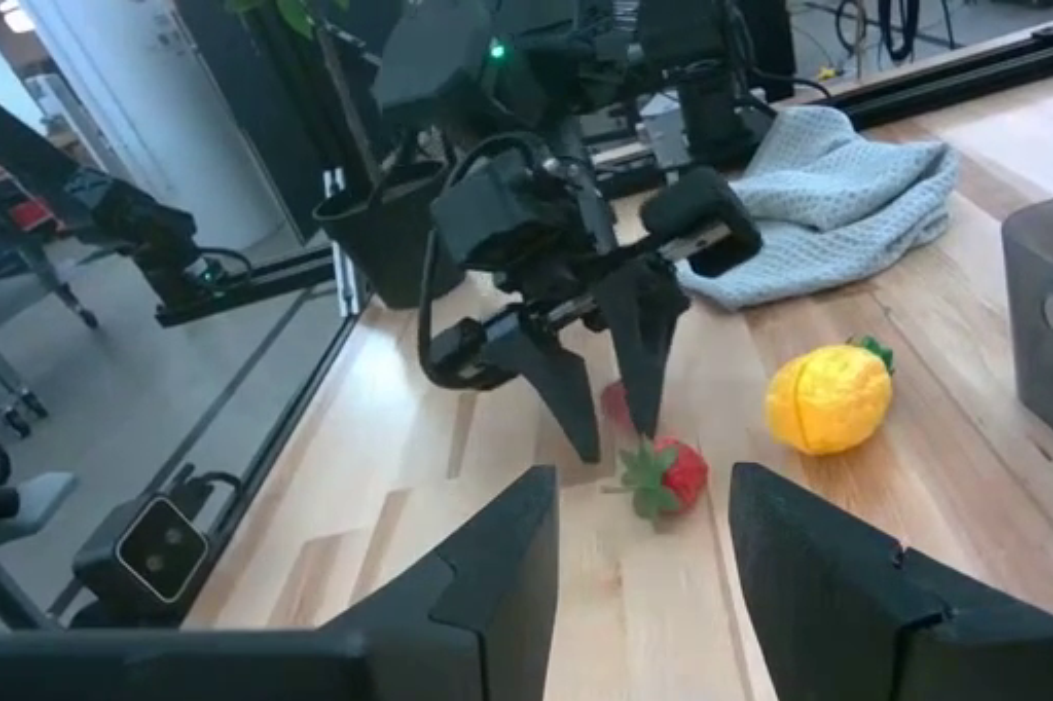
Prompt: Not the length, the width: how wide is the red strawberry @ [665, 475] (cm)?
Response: 3.5

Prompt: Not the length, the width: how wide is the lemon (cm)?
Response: 5.1

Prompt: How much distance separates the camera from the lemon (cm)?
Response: 28.5

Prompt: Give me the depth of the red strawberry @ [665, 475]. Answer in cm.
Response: 29.9

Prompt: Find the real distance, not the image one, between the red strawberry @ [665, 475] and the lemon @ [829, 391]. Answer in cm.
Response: 7.9

